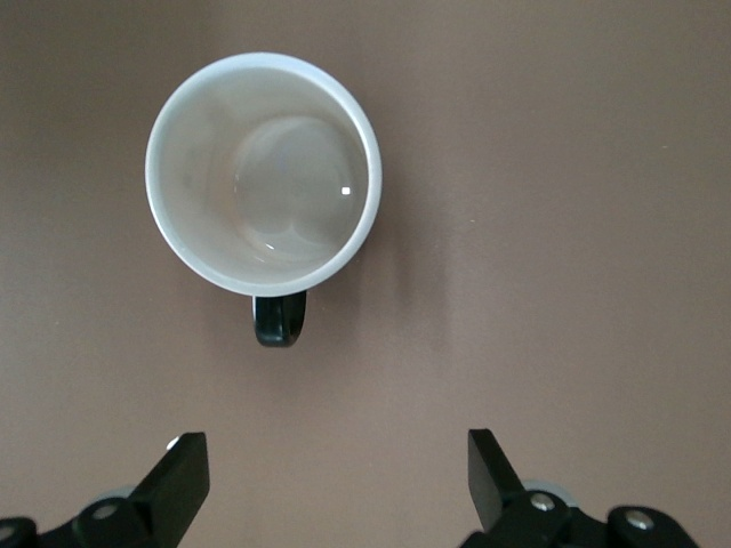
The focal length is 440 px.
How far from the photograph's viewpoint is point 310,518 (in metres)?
0.284

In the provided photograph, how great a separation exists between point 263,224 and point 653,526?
22.6cm

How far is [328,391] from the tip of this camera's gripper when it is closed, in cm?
11.2

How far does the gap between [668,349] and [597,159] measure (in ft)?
0.412

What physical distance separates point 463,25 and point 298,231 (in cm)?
15.0

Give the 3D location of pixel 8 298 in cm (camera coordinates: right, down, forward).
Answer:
(-22.0, 1.4, 26.8)

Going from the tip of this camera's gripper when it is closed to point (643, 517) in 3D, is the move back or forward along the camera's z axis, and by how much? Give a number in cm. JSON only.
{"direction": "back", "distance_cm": 7.0}

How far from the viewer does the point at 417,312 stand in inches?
10.56

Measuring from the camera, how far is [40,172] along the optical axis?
0.851ft

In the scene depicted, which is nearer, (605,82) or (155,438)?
(605,82)

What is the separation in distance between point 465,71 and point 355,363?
184mm

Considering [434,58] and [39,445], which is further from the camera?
[39,445]

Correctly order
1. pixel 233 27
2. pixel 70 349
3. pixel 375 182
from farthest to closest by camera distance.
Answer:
pixel 70 349
pixel 233 27
pixel 375 182

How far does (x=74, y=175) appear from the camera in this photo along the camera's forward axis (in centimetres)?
26.0

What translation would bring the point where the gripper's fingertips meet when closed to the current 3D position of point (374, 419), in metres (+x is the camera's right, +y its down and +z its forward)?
(0.014, 0.030, 0.112)

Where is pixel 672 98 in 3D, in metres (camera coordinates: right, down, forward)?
(0.176, -0.102, 0.253)

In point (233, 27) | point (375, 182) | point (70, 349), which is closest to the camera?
point (375, 182)

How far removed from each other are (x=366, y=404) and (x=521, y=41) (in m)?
0.233

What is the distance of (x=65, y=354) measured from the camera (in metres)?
0.272

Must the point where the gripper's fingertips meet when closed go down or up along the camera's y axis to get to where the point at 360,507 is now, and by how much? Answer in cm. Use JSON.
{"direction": "down", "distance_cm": 9.0}

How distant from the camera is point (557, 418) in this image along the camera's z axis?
0.904ft

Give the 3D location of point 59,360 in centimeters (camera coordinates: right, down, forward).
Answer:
(-19.2, 5.3, 27.2)

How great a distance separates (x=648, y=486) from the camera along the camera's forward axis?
0.920ft

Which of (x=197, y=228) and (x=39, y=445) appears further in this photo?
(x=39, y=445)

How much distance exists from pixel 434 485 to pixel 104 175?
278 millimetres

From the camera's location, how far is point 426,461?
11.00 inches

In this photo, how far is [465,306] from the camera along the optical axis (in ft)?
0.878
